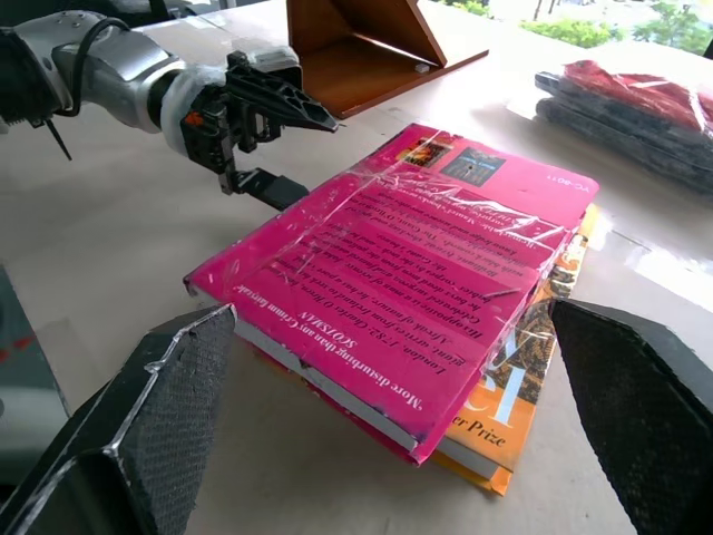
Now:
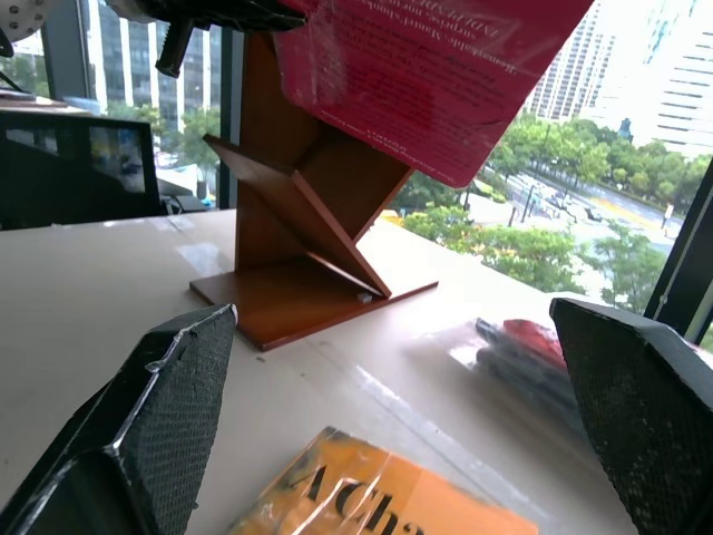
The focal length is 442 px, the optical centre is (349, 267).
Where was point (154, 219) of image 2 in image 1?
[186, 19]
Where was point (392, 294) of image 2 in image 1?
[447, 64]
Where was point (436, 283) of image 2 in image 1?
[486, 51]
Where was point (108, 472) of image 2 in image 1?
on the gripper
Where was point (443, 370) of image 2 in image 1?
[507, 122]
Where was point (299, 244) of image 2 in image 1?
[347, 23]
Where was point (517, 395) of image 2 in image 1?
[576, 135]
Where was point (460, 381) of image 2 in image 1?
[523, 129]
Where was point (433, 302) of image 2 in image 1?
[488, 67]
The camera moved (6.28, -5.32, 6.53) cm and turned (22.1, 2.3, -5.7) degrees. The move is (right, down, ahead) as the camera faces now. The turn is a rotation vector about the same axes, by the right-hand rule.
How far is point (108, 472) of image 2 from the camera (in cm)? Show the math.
Match in image 1: it moves with the camera, so can't triangulate
Estimated depth ≈ 5.7 cm
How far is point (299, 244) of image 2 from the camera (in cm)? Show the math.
Match in image 1: (347, 23)
Lens distortion: small
Without the rotation = (347, 23) rotated by (-22.1, -2.3, 5.7) degrees = (344, 214)
Parallax in x = 344 - 299 = 45 px
Pixels from centre = 344 - 349 = -5 px
Depth = (focal length · move right - pixels from centre · move ahead) / parallax = (442 · 6.28 - (-5) · 6.53) / 45 = (2775.76 - (-32.65)) / 45 = 2808.41 / 45 = 62.4 cm
